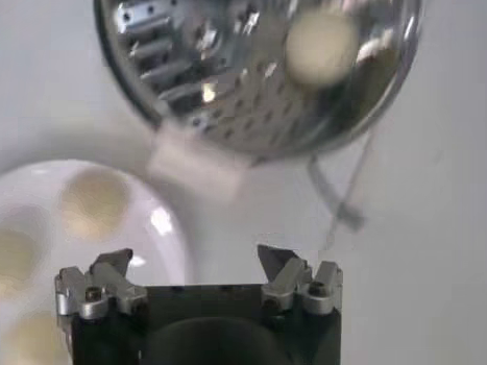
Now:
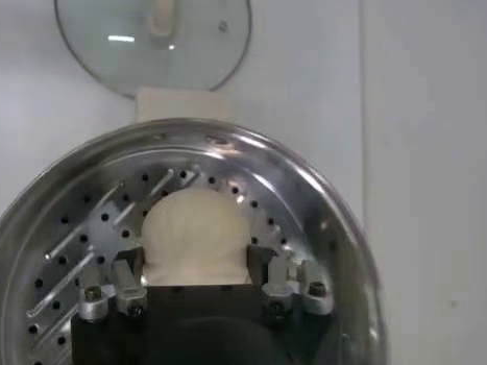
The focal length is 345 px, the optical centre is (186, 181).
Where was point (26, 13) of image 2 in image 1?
out of view
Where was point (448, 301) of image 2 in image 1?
[423, 196]
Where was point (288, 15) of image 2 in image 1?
out of view
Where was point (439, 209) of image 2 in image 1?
[449, 123]
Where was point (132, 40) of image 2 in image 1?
out of view
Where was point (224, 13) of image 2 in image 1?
out of view
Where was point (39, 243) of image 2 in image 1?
out of view
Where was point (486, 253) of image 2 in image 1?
[468, 177]
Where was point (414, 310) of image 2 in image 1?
[394, 188]
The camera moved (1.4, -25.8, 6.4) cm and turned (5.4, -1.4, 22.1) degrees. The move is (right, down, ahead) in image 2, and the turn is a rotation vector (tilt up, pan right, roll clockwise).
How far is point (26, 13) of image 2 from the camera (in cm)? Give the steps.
Same point in image 1: out of view, so can't triangulate
Depth by eye ≈ 46.4 cm
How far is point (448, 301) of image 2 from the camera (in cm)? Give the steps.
Same point in image 1: (423, 196)
Lens distortion: small
Corrected for the turn = (423, 196) rotated by (-5.4, 1.4, -22.1) degrees = (429, 135)
Shift in y = 135 - 301 = -166 px
Pixels from centre = 135 - 181 = -46 px
Depth = (focal length * move down - pixels from centre * move ahead) / shift = (345 * (-25.8) - (-46) * 6.4) / (-166) = (-8901 - (-294.4)) / (-166) = -8606.6 / (-166) = 51.8 cm
